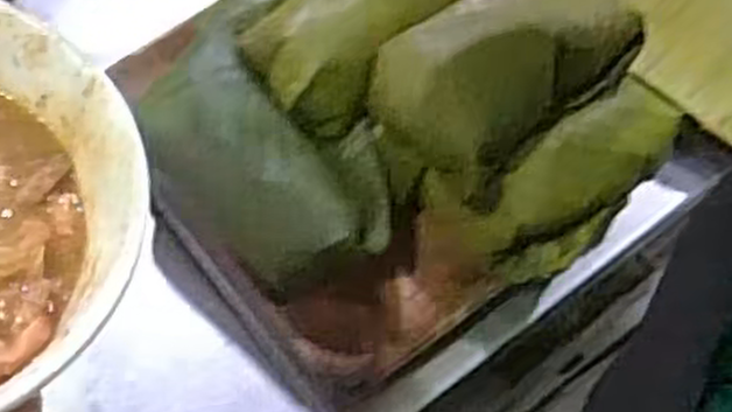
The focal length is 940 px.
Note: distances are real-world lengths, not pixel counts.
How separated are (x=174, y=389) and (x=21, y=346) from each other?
0.270 meters

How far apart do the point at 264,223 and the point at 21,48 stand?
204 millimetres

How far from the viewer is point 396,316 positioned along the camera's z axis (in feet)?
1.808

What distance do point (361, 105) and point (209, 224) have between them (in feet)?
0.353

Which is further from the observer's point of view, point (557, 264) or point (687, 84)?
point (687, 84)

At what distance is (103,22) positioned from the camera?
672 millimetres

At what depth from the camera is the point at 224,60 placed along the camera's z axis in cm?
52.2

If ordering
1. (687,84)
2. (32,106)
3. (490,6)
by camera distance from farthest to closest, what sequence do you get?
(687,84)
(490,6)
(32,106)

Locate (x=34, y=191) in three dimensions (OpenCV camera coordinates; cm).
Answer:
(-11.5, -0.5, 31.7)

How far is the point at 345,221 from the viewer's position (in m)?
0.506

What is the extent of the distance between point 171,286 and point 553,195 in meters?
0.226

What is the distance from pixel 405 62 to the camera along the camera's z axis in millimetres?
505

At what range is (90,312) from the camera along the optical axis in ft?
0.904

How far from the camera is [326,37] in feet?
1.672

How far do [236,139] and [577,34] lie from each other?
0.625ft

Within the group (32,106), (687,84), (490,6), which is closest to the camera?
(32,106)

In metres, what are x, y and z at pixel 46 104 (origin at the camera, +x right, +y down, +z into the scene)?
(-0.116, -0.037, 0.330)

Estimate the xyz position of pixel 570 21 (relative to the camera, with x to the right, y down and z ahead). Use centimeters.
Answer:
(10.8, -9.9, 51.3)

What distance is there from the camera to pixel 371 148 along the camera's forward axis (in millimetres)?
529

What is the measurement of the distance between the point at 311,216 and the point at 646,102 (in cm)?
20.5

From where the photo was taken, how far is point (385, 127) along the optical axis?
523 millimetres

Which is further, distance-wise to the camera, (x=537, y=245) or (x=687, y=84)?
(x=687, y=84)
